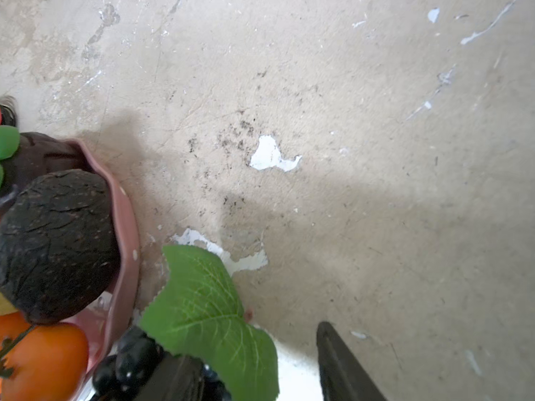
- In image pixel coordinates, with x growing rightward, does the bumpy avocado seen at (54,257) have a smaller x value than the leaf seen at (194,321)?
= yes
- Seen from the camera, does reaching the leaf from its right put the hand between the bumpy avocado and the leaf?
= no
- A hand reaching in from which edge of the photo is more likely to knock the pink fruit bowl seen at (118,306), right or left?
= left
